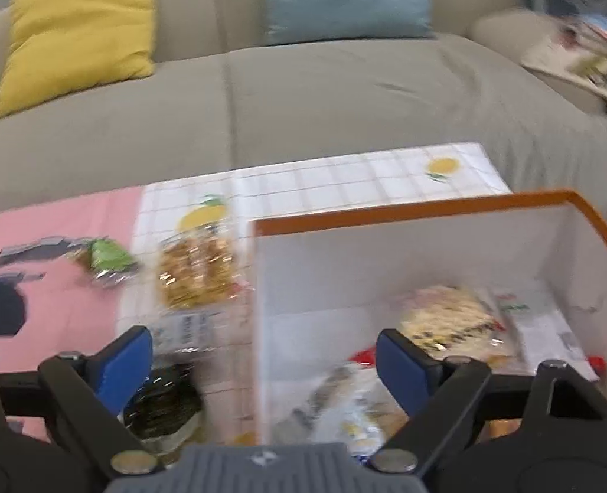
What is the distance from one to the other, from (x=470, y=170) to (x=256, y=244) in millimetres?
397

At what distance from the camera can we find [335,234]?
35.4 centimetres

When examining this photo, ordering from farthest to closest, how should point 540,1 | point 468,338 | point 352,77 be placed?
1. point 540,1
2. point 352,77
3. point 468,338

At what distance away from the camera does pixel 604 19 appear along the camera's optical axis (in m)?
0.841

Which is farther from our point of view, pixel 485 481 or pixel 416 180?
pixel 416 180

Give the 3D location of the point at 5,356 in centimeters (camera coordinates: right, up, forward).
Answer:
(-31.2, -12.1, 37.9)

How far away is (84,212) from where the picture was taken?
0.570m

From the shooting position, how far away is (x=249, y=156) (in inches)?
26.70

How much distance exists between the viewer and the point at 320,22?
1.041 metres

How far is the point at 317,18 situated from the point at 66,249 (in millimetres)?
866

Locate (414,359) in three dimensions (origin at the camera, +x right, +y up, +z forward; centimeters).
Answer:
(2.9, -2.9, 10.8)

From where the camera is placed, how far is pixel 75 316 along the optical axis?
0.425 m

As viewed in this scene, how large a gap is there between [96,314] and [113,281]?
0.047m

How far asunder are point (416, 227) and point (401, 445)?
30.9cm

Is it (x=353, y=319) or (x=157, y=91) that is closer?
(x=353, y=319)

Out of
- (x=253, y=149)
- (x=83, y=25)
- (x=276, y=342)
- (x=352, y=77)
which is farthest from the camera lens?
(x=83, y=25)

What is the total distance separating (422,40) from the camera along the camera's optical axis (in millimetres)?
1034

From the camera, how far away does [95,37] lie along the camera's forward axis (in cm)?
91.7

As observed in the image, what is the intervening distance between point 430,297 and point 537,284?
14.1 cm

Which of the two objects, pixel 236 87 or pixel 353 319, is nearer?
pixel 353 319

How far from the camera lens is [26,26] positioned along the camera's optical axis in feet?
3.040

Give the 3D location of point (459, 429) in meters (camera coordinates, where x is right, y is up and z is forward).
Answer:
(0.028, -0.032, 0.070)

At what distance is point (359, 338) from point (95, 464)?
0.350 m
